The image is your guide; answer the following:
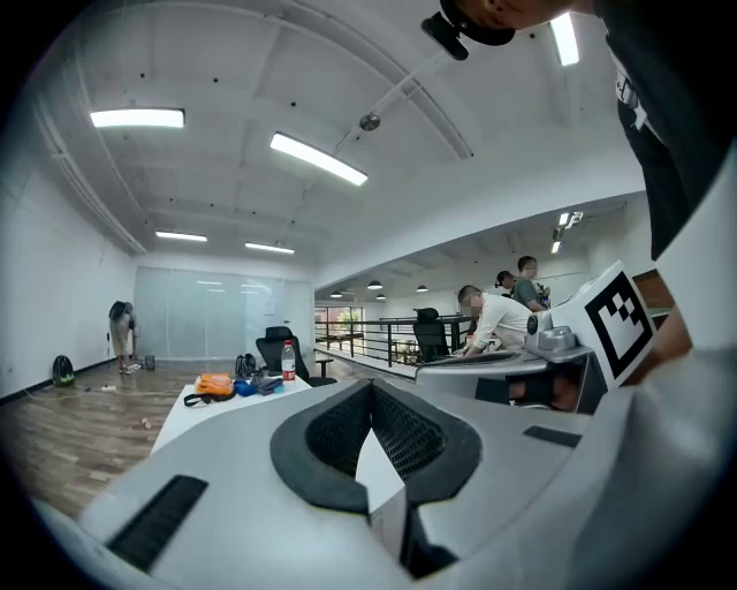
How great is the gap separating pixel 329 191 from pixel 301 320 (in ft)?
13.238

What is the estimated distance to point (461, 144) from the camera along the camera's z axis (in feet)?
6.473

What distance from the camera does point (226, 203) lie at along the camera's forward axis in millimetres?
3225

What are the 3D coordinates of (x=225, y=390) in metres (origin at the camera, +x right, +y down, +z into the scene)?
(-0.611, 0.402, 0.544)

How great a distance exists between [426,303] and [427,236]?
9.988 ft

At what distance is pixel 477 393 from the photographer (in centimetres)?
10.0

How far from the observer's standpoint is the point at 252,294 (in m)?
4.580

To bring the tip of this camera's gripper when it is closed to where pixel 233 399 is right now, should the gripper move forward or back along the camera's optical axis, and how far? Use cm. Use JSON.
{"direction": "forward", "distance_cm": 44.3}

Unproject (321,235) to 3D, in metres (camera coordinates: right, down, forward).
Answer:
(-1.587, -1.881, 5.312)

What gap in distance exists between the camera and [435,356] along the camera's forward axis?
1.458 metres

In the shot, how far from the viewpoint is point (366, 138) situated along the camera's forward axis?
2.254 metres

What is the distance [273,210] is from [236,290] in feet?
8.196

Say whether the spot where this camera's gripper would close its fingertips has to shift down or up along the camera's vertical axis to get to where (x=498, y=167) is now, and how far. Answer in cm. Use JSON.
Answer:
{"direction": "up", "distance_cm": 193.1}

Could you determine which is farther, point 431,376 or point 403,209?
point 403,209

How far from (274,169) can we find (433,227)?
322.4 centimetres

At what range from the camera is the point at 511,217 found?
183.6cm

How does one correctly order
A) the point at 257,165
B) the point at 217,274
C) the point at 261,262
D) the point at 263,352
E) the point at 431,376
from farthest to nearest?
the point at 261,262
the point at 217,274
the point at 257,165
the point at 263,352
the point at 431,376

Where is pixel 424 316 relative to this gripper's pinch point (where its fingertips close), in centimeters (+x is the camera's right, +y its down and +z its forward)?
(59.2, 19.9, 179.7)

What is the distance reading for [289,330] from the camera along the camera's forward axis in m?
2.035

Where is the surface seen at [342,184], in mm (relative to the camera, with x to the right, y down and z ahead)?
(-617, -2352, 3355)

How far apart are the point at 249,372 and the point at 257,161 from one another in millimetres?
3987

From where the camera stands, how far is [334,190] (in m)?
3.508

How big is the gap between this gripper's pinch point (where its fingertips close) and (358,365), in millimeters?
4220

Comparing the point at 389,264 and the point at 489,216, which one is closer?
the point at 489,216

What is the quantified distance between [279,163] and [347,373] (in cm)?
443.1

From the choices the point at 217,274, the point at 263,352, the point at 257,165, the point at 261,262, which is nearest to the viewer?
the point at 263,352

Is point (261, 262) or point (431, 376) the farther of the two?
point (261, 262)
